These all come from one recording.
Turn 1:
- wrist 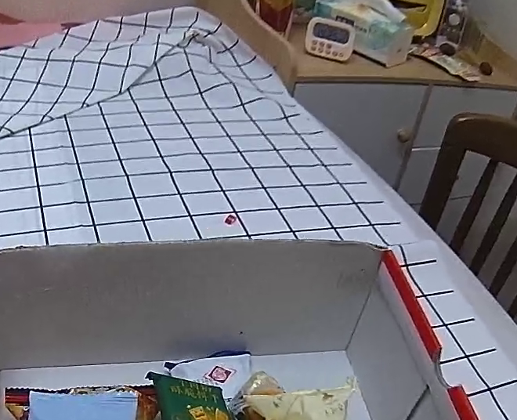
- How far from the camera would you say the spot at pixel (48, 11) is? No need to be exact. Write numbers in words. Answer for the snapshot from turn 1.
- Ninety-seven centimetres
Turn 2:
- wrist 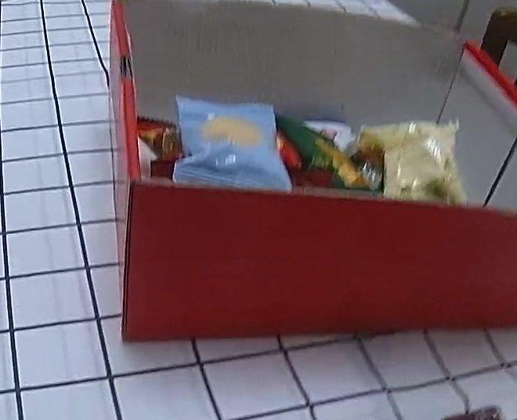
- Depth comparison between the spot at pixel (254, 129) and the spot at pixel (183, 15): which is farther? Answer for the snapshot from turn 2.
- The spot at pixel (183, 15)
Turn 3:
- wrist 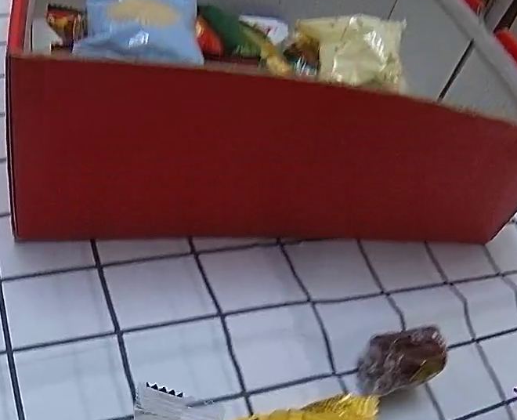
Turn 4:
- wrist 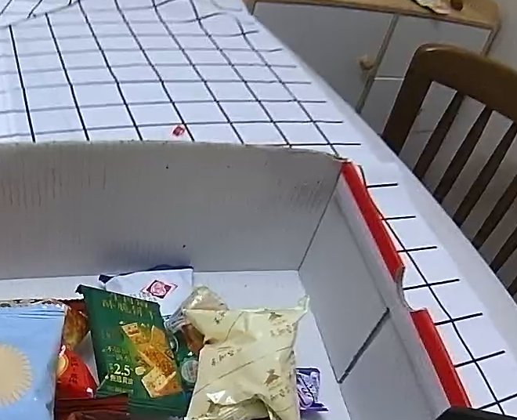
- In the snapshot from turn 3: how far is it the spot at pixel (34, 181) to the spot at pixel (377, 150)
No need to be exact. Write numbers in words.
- Fifteen centimetres
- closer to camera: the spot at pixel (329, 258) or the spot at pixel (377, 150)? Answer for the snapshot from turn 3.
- The spot at pixel (377, 150)
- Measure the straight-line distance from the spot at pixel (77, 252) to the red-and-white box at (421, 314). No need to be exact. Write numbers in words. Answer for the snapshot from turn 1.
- Twenty-two centimetres
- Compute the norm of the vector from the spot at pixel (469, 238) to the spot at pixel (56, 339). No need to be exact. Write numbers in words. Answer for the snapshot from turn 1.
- Eighty-nine centimetres
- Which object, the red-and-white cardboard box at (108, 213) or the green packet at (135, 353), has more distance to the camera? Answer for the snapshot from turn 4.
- The red-and-white cardboard box
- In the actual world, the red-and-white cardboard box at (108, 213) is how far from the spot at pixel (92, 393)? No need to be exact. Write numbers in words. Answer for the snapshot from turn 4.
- Thirteen centimetres
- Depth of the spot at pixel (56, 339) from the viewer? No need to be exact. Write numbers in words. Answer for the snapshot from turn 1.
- Thirty-nine centimetres
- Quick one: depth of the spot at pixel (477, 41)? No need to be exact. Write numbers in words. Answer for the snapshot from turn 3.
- Thirty-six centimetres
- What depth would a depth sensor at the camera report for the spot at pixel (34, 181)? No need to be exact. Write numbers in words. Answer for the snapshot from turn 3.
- Twenty-three centimetres
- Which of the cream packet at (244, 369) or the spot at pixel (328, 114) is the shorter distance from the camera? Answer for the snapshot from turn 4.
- The cream packet at (244, 369)
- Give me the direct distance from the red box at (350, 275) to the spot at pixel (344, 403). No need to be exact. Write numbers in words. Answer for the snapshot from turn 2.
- Seven centimetres
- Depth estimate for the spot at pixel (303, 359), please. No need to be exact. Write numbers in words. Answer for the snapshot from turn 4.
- Thirty-nine centimetres
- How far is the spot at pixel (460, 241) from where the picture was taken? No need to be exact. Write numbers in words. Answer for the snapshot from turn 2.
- Twenty-nine centimetres
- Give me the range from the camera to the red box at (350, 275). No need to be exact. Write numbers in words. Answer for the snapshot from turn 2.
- Twenty-nine centimetres
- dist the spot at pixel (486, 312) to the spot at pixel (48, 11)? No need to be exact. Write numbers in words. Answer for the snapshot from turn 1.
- Eighty-six centimetres
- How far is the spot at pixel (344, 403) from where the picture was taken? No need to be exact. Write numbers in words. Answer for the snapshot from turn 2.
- Thirty centimetres
